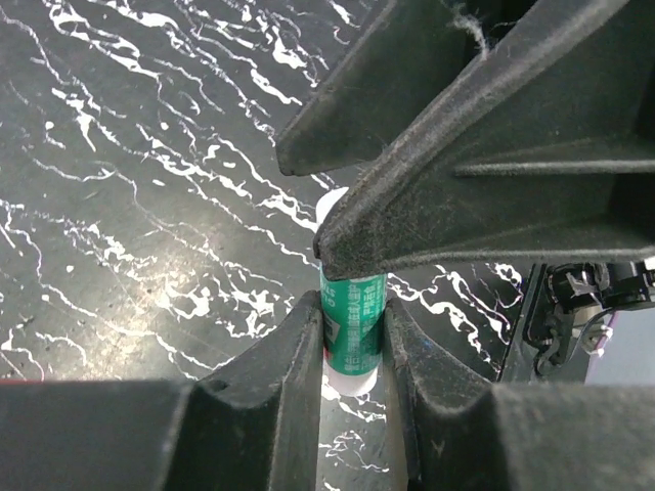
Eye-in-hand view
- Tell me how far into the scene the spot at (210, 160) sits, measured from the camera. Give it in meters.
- 0.435 meters from the camera.
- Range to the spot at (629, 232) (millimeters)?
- The spot at (629, 232) sits about 101 millimeters away.
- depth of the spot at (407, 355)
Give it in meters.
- It's roughly 0.091 meters from the lens.
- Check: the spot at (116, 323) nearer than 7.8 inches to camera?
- no
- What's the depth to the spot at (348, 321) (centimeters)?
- The depth is 12.9 centimeters.
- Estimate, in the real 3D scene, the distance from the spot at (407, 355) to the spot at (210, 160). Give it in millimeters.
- Best guess: 382 millimeters.
